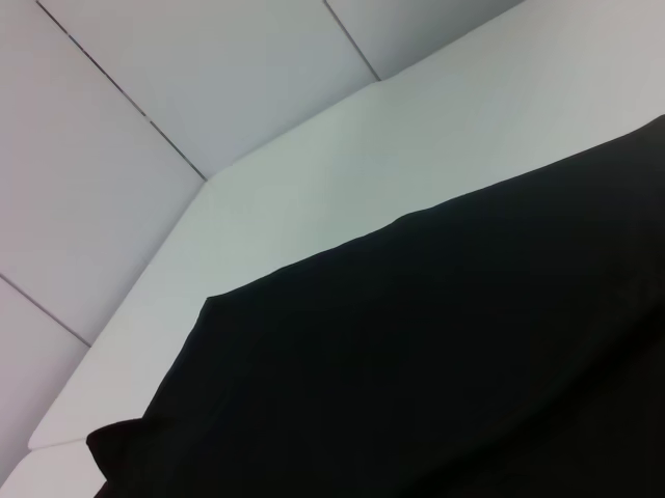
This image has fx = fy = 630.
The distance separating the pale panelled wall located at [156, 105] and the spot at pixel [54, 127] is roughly 17.8 centimetres.
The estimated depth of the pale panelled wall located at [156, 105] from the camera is 107.8 centimetres.
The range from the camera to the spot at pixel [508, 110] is 63.4 centimetres.
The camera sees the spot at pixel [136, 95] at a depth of 106.8 centimetres.
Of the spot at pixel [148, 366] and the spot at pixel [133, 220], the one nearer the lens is the spot at pixel [148, 366].
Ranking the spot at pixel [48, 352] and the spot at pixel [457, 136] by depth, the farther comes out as the spot at pixel [48, 352].
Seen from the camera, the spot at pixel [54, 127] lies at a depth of 96.0 centimetres.
